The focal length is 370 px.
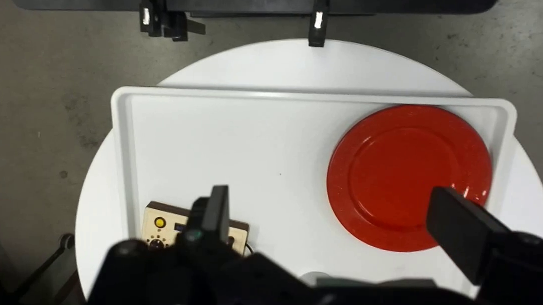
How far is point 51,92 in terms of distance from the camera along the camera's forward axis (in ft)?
5.039

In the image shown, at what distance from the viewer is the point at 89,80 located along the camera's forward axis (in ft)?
4.948

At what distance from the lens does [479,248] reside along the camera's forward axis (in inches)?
5.00

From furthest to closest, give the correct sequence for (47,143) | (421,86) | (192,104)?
(47,143)
(192,104)
(421,86)

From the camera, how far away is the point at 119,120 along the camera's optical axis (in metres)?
0.648

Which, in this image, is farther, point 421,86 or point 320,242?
point 320,242

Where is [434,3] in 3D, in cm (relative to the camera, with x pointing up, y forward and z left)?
(19.7, 49.7, -21.6)

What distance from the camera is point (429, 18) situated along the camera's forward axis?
1.313m

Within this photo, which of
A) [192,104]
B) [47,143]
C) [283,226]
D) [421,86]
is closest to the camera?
[421,86]

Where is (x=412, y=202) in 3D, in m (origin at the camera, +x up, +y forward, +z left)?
(-0.088, 0.649, -0.246)

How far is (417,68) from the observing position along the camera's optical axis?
0.596 m

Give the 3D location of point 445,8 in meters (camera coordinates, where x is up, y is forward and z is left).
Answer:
(0.191, 0.498, -0.230)

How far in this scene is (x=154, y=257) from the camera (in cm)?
10.9

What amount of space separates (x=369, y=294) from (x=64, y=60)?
1705mm

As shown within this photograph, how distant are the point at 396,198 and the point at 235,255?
59.2 cm

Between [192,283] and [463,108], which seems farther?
[463,108]

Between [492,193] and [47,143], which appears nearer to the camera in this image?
[492,193]

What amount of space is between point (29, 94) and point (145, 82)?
0.532m

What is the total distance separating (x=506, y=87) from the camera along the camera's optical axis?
135.3 centimetres

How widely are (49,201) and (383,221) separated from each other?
1.617 m

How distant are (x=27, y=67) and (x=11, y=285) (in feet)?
3.774

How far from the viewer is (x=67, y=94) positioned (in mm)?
1532

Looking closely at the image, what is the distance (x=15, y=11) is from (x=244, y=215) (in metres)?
1.416
